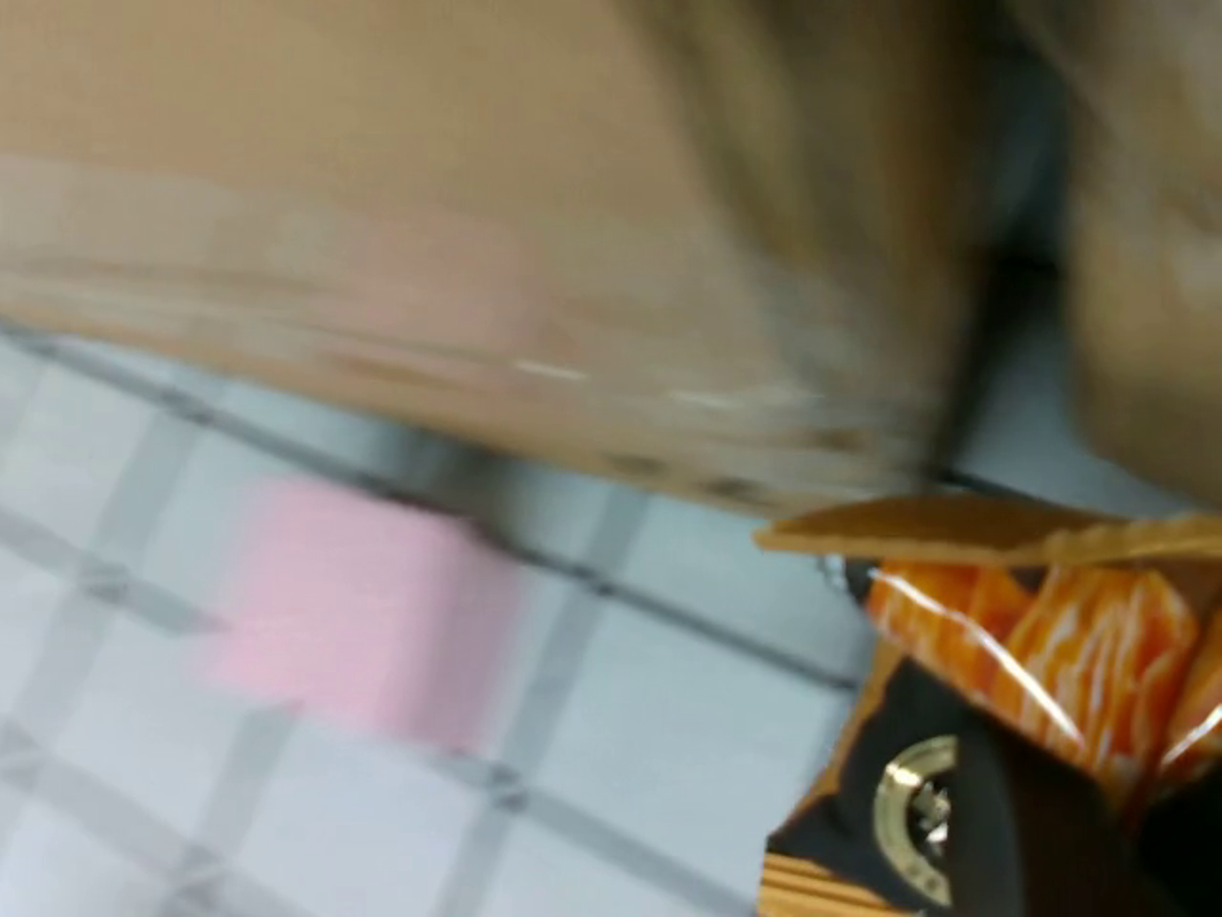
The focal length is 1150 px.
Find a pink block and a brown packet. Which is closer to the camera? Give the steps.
Pink block: at (367, 610), depth ≈ 18.6 cm
Brown packet: at (1072, 621), depth ≈ 10.2 cm
Comparison: 10.2 < 18.6
Closer to the camera: brown packet
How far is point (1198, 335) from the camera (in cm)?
11.9
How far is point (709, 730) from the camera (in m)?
0.197
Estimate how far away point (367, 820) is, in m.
0.212
